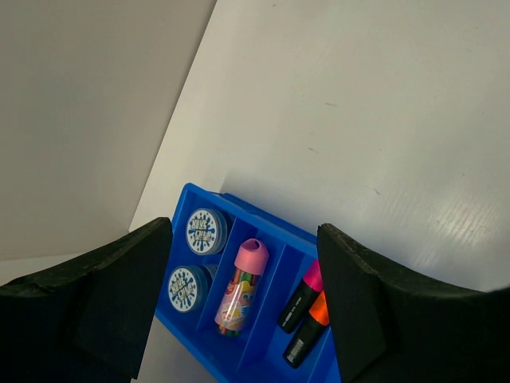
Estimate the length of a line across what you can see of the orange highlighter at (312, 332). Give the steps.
Actual span ~ 2.5 cm
Edge pixels: (301, 325), (319, 336)
Span in the image = sqrt((319 - 301)**2 + (336 - 325)**2) = 21 px
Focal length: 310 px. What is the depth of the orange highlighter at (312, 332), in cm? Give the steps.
Distance = focal length * actual span / span in the image = 310 * 2.5 / 21 = 36.9 cm
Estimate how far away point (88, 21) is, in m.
0.446
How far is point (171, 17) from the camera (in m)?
0.534
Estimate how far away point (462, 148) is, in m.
0.320
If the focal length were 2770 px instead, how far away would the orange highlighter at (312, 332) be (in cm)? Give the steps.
Distance = focal length * actual span / span in the image = 2770 * 2.5 / 21 = 329.8 cm
